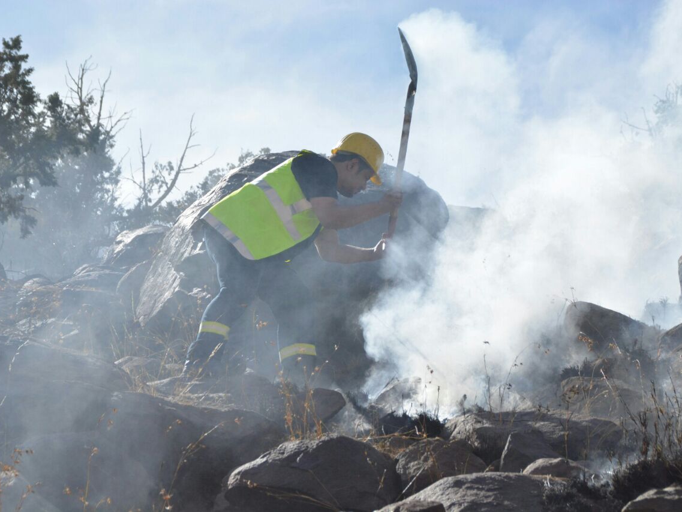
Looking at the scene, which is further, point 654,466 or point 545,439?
point 545,439

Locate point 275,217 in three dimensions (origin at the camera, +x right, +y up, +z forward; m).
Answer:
(-0.42, 0.25, 4.37)

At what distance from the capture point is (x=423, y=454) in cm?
331

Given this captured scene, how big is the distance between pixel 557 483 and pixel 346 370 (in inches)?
191

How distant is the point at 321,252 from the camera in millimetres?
4723

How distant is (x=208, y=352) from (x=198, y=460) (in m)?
0.95

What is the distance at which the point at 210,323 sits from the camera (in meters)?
4.29

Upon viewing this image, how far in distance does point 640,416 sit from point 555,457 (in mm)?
697

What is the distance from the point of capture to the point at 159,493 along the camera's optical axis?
305cm

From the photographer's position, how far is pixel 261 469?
3.05 metres

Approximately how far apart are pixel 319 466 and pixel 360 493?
0.21m

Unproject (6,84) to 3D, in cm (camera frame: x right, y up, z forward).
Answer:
(-748, 382, 1527)

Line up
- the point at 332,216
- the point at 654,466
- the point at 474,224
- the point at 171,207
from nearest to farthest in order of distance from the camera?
the point at 654,466 → the point at 332,216 → the point at 474,224 → the point at 171,207

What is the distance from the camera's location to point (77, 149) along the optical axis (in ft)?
56.6

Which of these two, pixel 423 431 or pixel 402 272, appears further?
pixel 402 272

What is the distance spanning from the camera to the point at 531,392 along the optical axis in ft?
20.2

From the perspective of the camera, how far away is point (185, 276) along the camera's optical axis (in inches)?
295

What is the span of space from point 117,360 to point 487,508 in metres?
4.30

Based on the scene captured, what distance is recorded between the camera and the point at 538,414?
4.25m

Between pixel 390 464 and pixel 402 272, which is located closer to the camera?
pixel 390 464

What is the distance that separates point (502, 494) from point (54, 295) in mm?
7843

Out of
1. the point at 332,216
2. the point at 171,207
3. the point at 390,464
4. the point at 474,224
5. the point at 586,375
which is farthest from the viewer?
the point at 171,207

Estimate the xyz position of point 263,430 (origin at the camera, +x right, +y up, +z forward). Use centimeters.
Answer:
(-42, -95, 372)
